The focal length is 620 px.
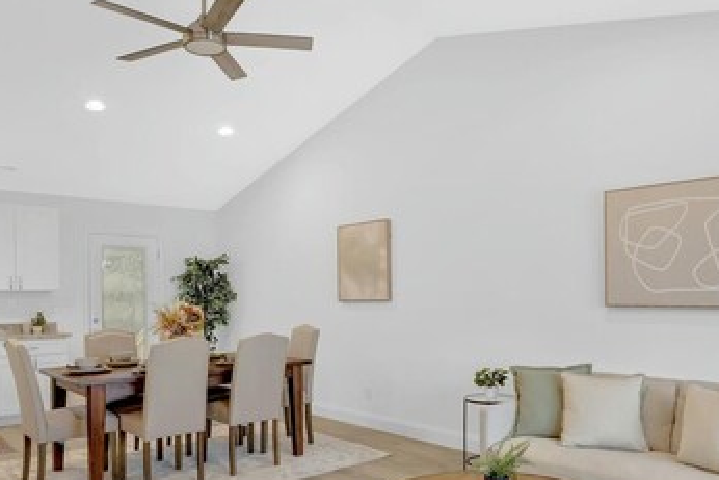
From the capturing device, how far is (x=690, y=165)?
3744 millimetres

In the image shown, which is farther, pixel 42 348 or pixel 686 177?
pixel 42 348

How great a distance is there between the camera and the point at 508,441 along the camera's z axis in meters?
3.51

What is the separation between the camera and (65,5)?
4.49 m

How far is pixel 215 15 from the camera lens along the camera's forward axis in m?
3.37

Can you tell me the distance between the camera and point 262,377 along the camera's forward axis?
14.9 feet

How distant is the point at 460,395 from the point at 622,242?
6.16 ft

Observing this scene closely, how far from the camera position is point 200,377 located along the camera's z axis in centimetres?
419

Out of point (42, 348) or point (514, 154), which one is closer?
point (514, 154)

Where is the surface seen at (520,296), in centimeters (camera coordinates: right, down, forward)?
(125, 44, 463)

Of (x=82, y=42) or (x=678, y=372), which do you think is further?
(x=82, y=42)

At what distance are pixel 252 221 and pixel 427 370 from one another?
3.39 meters

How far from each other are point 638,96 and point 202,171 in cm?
483

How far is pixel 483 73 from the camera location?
5.03 metres

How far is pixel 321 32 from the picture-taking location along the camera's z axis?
511 cm

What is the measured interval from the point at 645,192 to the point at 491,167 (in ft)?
4.30

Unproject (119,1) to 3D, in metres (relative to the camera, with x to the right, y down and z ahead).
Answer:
(-1.58, -1.56, 4.50)

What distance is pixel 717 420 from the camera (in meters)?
2.90

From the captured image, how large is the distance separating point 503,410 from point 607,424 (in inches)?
42.7

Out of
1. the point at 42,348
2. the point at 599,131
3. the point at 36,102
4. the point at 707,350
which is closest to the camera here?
the point at 707,350

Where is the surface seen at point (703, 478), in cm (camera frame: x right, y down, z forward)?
(168, 116, 276)

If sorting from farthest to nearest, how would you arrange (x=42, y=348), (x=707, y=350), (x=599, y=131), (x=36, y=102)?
1. (x=42, y=348)
2. (x=36, y=102)
3. (x=599, y=131)
4. (x=707, y=350)

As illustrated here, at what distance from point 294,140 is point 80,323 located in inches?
129
